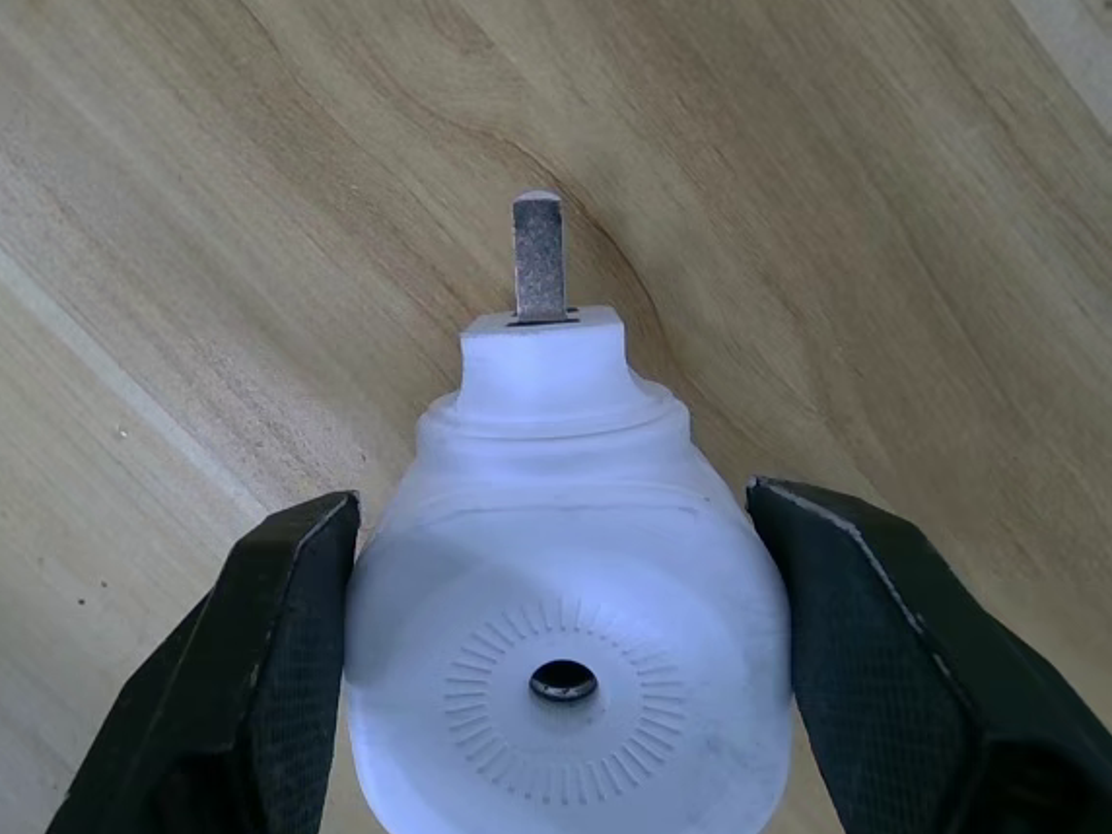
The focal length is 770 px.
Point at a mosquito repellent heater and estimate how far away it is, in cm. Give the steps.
Position in the image: (566, 656)
Edges: (372, 539), (757, 539)
Span in the image = 757 − 372 = 385 px
Actual span ≈ 4.5 cm
Distance = focal length × actual span / span in the image = 770 × 4.5 / 385 = 9.0 cm
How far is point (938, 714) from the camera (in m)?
0.06
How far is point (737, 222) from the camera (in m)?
0.11
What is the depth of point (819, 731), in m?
0.09
